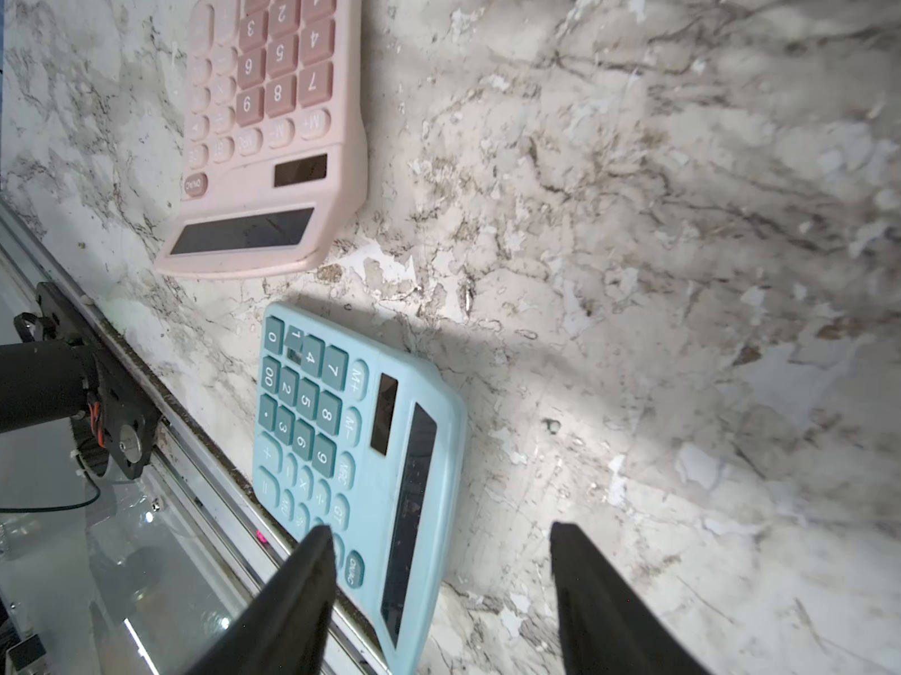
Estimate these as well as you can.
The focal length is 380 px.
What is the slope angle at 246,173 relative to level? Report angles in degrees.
About 11°.

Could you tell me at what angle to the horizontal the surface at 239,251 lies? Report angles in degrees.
About 34°.

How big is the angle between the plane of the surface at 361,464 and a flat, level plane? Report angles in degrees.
About 11°.

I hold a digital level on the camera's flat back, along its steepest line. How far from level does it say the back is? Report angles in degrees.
About 27°.

